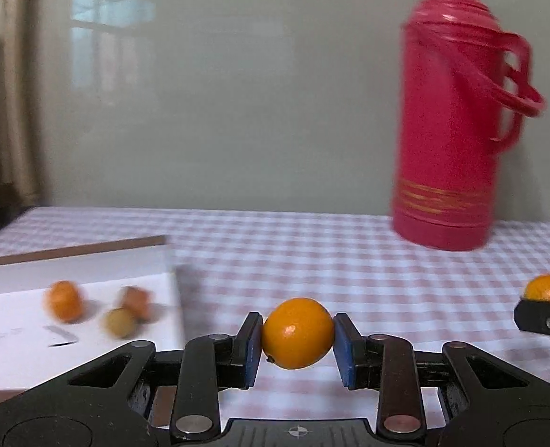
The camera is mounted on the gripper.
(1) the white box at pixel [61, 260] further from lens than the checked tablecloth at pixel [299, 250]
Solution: No
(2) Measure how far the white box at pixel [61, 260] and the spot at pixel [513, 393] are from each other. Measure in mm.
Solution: 398 mm
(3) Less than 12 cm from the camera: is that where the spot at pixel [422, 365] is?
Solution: Yes
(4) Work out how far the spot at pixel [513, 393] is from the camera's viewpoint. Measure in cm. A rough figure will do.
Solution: Approximately 6 cm.
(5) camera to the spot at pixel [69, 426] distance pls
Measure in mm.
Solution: Roughly 52 mm from the viewpoint.
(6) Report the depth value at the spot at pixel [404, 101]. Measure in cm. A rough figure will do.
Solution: Its depth is about 42 cm.
